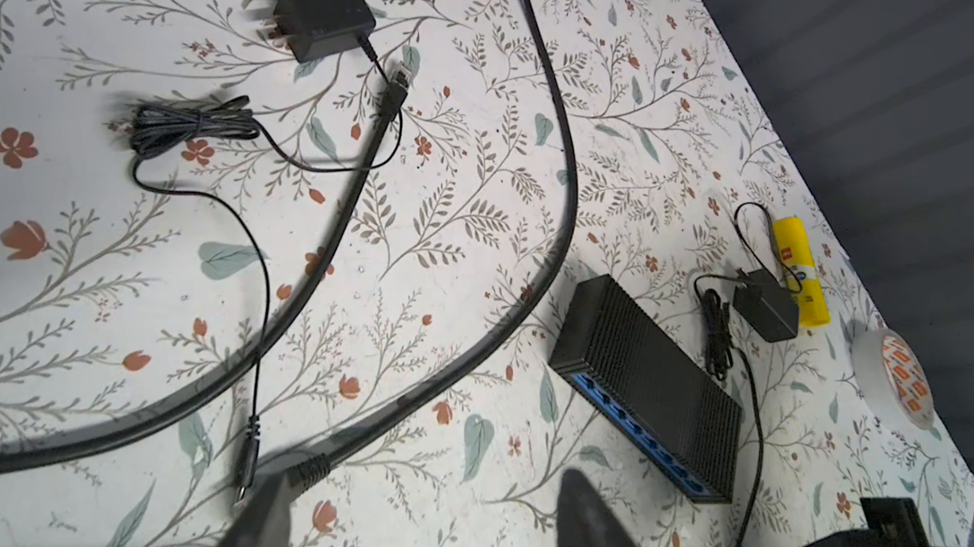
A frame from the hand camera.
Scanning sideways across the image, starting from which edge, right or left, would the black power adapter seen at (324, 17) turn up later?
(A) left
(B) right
B
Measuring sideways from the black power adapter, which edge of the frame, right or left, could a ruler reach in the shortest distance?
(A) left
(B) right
A
